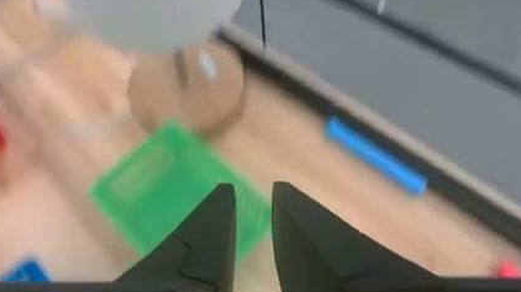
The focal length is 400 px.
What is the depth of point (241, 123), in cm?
47.9
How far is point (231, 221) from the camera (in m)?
0.081
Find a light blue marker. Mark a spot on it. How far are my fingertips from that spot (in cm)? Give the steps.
Where the fingertips would meet: at (255, 198), depth ≈ 10.9 cm
Light blue marker: at (373, 154), depth ≈ 43.1 cm
Ahead = object depth - fingertip depth = 43.1 - 10.9 = 32.2 cm
Right of the fingertips ≈ 15.9 cm
Down from the fingertips ≈ 0.7 cm
Straight-line distance = √(ahead² + right² + down²) = √(32.2² + 15.9² + 0.7²) = 35.9 cm
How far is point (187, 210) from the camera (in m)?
0.428
